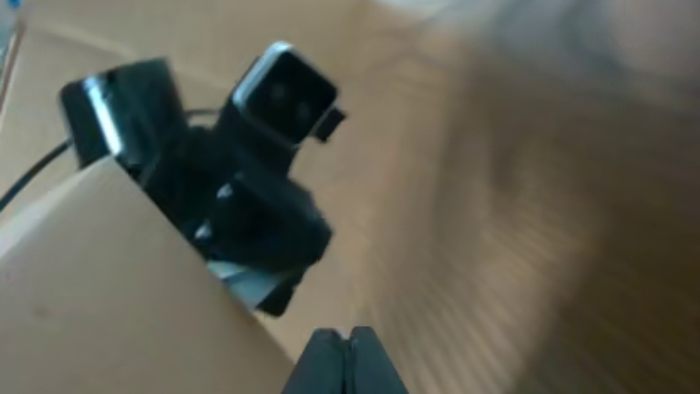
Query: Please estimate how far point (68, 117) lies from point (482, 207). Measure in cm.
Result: 26.0
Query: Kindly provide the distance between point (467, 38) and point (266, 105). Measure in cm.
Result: 22.1
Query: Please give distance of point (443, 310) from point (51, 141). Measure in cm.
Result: 67.2
